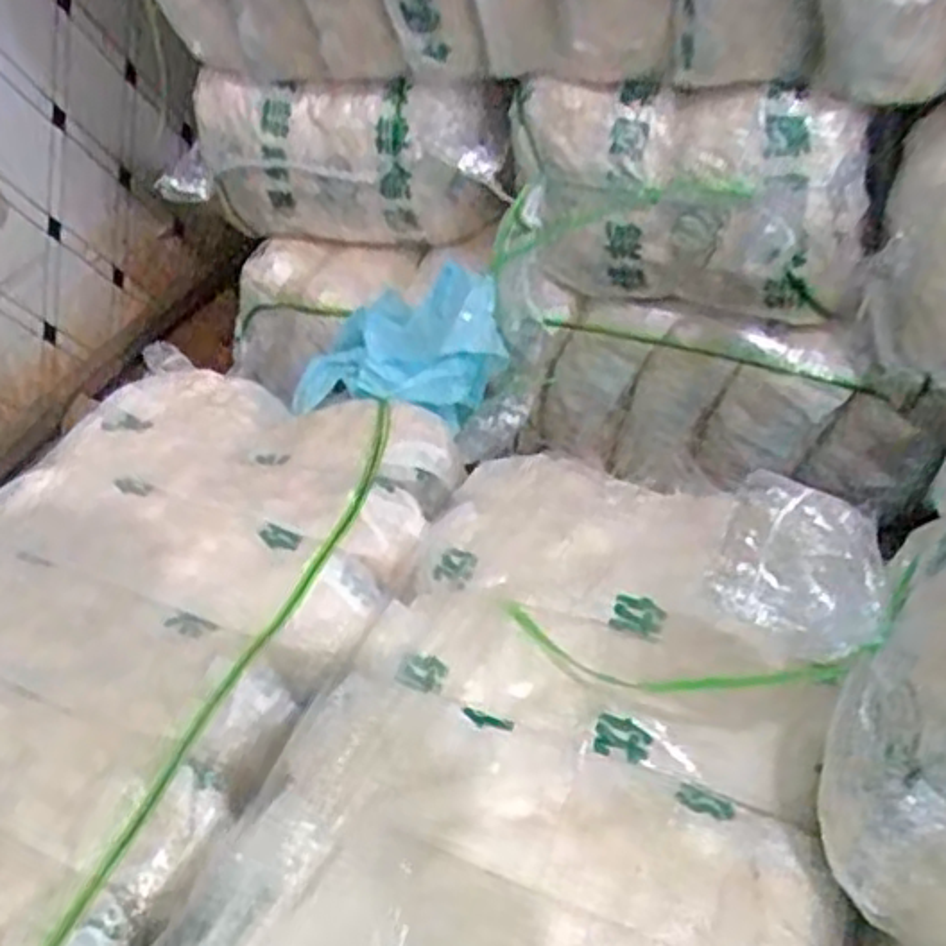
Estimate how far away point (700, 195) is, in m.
0.632
